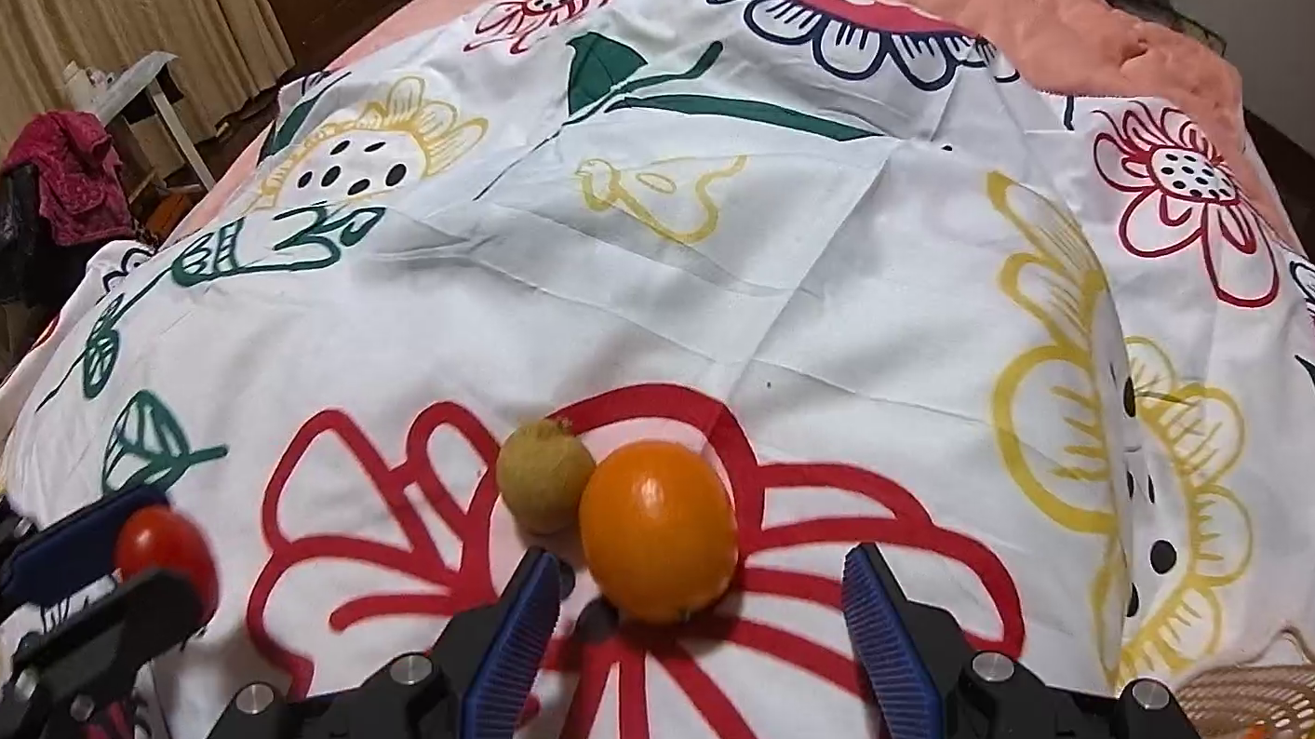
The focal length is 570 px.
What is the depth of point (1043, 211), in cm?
19.9
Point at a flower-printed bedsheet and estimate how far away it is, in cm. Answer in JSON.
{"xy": [1003, 333], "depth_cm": 15.2}
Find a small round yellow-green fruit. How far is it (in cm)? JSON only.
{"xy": [543, 467], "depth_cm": 13.6}
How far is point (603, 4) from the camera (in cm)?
39.7
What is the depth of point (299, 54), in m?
2.234
